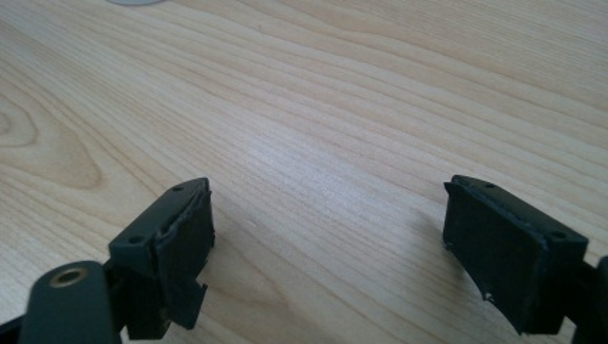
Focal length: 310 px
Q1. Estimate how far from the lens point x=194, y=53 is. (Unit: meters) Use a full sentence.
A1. The z-distance from the camera to point x=194, y=53 is 0.147 m.

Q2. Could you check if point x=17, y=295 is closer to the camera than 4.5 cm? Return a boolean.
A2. false

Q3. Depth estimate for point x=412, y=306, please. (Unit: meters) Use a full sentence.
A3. Looking through the camera, point x=412, y=306 is about 0.095 m away.

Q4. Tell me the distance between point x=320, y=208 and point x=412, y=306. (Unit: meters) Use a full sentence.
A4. Measured in 3D, the distance from point x=320, y=208 to point x=412, y=306 is 0.042 m.

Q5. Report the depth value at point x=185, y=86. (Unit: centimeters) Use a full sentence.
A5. Measured from the camera, point x=185, y=86 is 13.6 cm away.

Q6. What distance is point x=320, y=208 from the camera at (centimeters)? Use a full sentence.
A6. The range from the camera to point x=320, y=208 is 10.9 cm.

